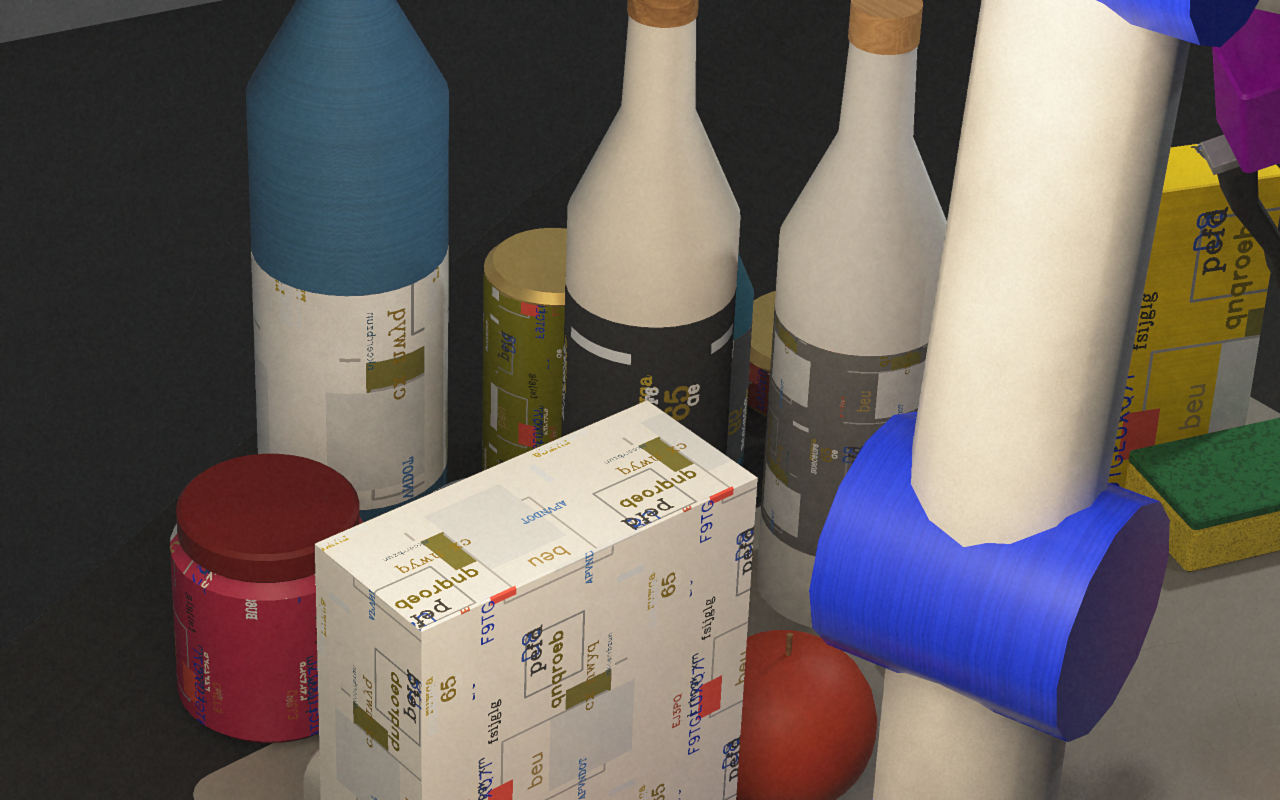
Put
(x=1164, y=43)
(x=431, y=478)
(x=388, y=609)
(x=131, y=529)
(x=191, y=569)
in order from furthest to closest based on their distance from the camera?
(x=131, y=529)
(x=431, y=478)
(x=191, y=569)
(x=388, y=609)
(x=1164, y=43)

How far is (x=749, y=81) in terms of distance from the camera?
196.8 cm

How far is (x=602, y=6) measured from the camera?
3.986 meters

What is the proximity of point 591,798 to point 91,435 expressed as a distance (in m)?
1.986

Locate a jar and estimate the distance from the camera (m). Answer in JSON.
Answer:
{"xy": [253, 592], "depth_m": 1.401}

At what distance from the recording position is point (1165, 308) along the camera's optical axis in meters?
1.575

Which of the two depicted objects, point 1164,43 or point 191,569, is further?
point 191,569

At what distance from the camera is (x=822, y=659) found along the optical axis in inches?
55.04

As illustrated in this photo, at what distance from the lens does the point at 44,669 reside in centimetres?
148.9

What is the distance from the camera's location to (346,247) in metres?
1.451

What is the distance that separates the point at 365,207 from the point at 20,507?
1734 millimetres

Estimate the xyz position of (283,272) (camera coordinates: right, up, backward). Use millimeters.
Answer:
(-156, 56, -1468)

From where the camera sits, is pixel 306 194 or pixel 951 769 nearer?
pixel 951 769

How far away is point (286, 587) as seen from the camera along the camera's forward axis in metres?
1.403

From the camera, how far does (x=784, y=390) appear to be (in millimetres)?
1479

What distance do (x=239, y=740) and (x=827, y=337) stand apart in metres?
0.308

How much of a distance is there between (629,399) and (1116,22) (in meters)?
0.434

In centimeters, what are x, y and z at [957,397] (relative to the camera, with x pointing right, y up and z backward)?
(11.1, 0.1, -117.6)
